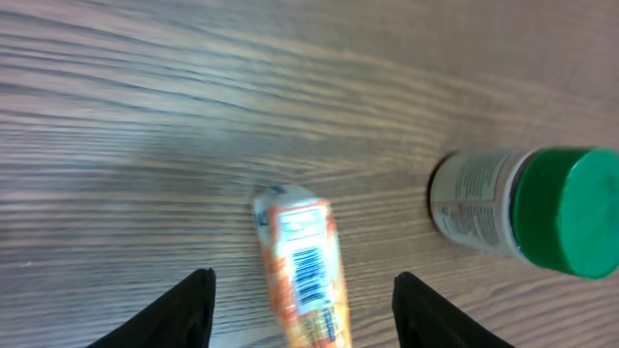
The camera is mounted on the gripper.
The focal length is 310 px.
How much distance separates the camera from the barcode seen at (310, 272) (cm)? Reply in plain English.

The z-distance from the camera to the barcode seen at (310, 272) is 12.9 cm.

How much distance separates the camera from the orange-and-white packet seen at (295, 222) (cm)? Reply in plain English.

The z-distance from the camera to the orange-and-white packet seen at (295, 222) is 12.7 cm.

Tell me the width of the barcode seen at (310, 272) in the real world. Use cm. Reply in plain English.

Edge to edge, the barcode seen at (310, 272) spans 1.4 cm.

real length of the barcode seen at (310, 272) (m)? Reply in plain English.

Measured end to end, the barcode seen at (310, 272) is approximately 0.026 m.

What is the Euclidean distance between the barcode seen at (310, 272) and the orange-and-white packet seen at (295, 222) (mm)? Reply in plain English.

The distance separating the barcode seen at (310, 272) and the orange-and-white packet seen at (295, 222) is roughly 22 mm.

